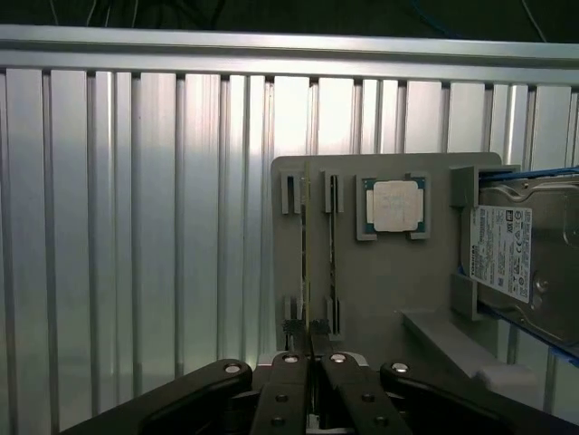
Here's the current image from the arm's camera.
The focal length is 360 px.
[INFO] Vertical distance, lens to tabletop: 33 centimetres
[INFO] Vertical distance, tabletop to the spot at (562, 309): 13 centimetres
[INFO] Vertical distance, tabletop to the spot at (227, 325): 0 centimetres
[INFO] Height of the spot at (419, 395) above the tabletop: 24 centimetres
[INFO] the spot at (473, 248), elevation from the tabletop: 4 centimetres
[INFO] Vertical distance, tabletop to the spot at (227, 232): 0 centimetres
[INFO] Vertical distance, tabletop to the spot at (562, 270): 13 centimetres
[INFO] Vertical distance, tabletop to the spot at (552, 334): 12 centimetres
